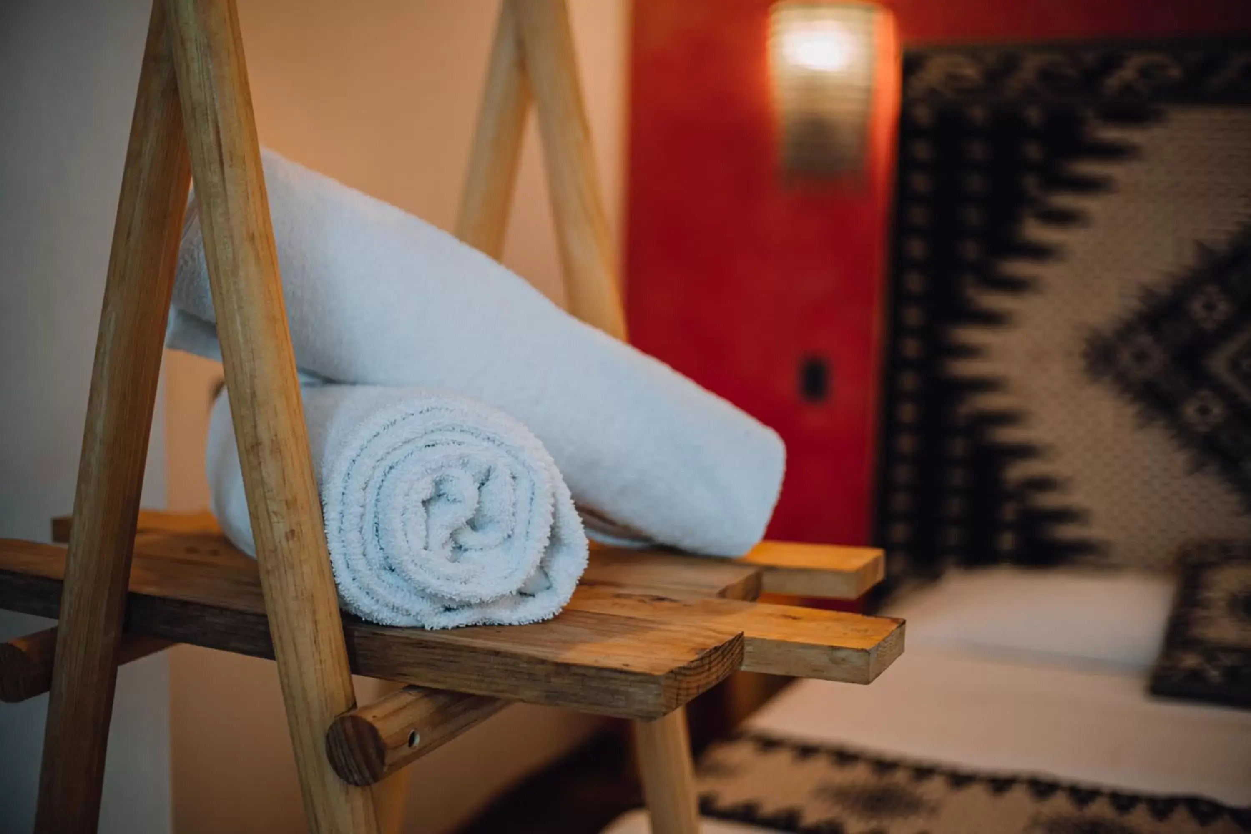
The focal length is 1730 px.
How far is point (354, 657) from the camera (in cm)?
79.8
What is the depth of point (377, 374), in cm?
90.1
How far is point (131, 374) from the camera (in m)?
0.86
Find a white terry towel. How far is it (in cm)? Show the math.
Position in the image: (498, 362)
Edges: (193, 207), (773, 501)
Size in pixels = √((773 - 193)² + (501 - 207)²) = 650 px
True size ≈ 34.0 cm
Distance from the camera = focal length × true size / size in pixels = 1730 × 34.0 / 650 = 90.5 cm
